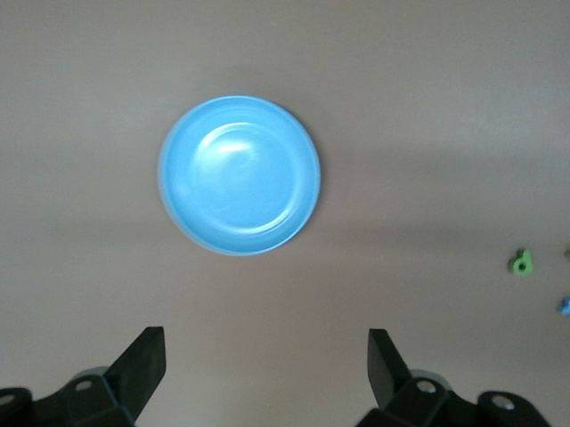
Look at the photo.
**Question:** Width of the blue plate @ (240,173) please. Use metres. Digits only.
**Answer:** 0.201

